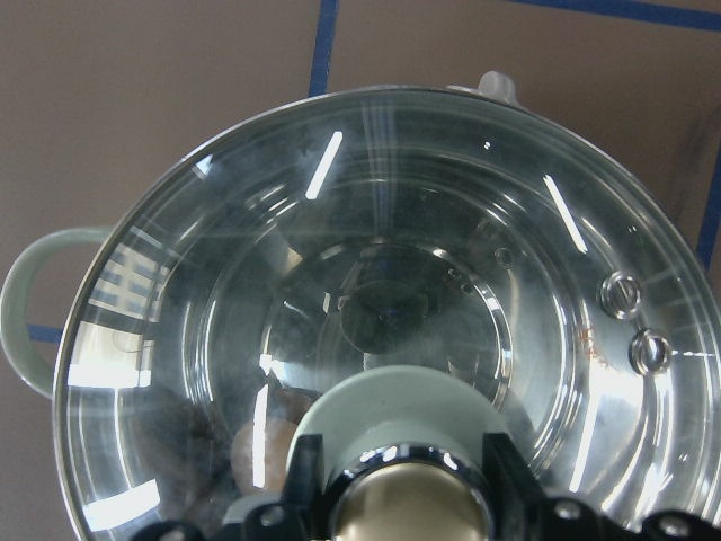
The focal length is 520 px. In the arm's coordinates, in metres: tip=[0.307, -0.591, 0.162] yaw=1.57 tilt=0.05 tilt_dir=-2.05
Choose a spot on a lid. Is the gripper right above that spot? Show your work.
Lid: pixel (352, 233)
Spot straight below the gripper: (402, 462)
Error right in the picture: about -0.021 m
Error up in the picture: about 0.070 m
Picture right, in the arm's axes = (cos(yaw), sin(yaw)) = (cos(1.57), sin(1.57)) = (0.001, 1.000)
Picture up, in the arm's axes = (-sin(yaw), cos(yaw)) = (-1.000, 0.001)
Move = error right * picture right + error up * picture up = -0.021 * (0.001, 1.000) + 0.070 * (-1.000, 0.001) = (-0.070, -0.021) m
Target = tip + move = (0.307, -0.591) + (-0.070, -0.021) = (0.237, -0.612) m
Length of the move = sqrt((-0.070)^2 + (-0.021)^2) = 0.073 m
Lined up (within 0.02 m)? 0.073 >= 0.02, so no
